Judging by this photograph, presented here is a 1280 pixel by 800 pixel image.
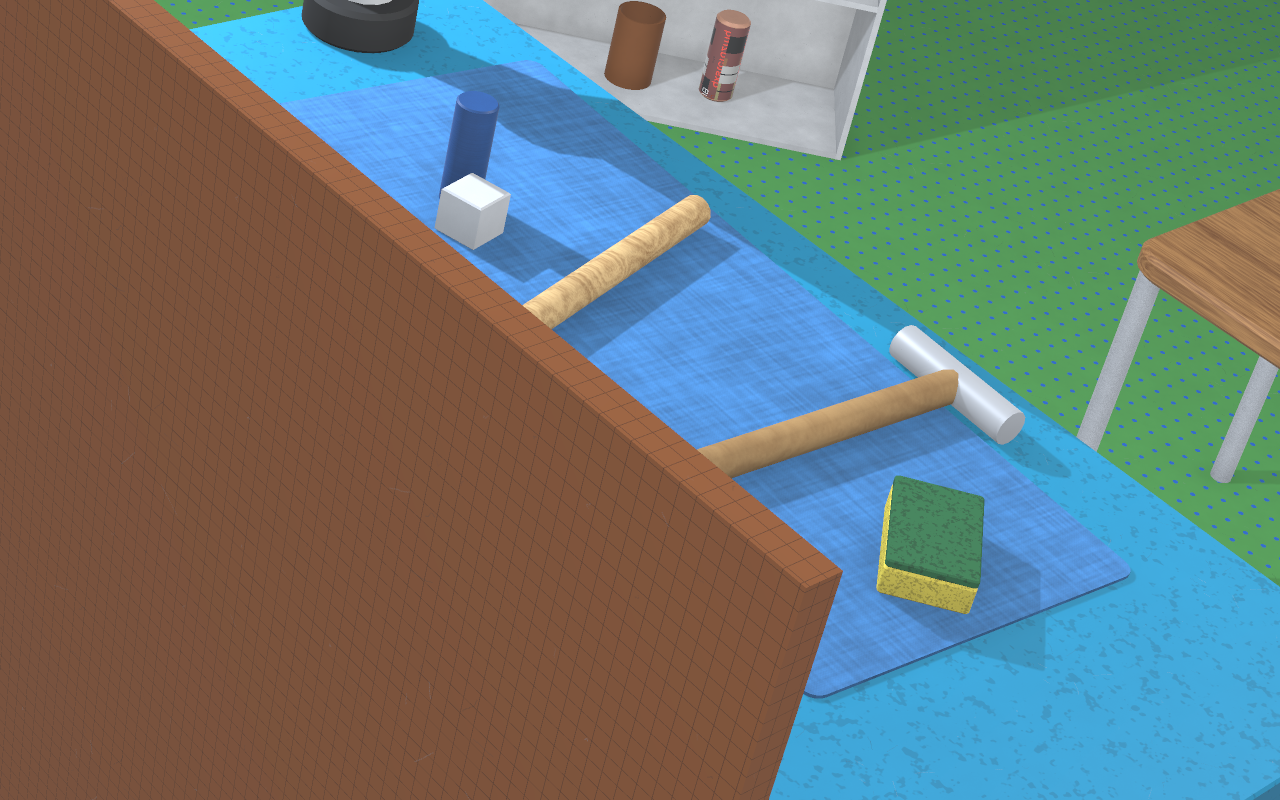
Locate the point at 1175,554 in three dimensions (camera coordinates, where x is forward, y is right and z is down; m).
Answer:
(1.663, 0.354, 0.102)

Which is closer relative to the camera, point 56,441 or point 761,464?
point 56,441

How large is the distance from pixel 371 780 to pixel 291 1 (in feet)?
9.159

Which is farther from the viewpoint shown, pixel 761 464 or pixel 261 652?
pixel 761 464

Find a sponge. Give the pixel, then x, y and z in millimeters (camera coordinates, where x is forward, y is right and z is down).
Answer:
(931, 545), at (1565, 181, 91)

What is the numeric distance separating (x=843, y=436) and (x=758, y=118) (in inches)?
86.04

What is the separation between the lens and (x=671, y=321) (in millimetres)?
1761

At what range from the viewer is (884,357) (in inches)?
70.06

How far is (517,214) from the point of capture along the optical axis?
1834mm

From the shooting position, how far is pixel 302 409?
1137 mm

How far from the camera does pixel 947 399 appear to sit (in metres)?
1.731

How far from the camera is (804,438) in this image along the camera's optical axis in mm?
1648

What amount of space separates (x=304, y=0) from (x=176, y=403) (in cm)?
84.0

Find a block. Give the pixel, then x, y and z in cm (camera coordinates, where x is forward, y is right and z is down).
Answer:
(472, 211), at (176.7, -11.8, -13.2)

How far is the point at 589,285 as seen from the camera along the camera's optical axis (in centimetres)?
173.6

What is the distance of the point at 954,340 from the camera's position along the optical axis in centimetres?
343.2

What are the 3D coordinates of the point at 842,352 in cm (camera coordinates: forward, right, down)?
(177.4, 14.3, -3.4)

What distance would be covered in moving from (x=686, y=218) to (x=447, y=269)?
80.6 centimetres

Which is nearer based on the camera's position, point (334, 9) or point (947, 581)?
point (947, 581)
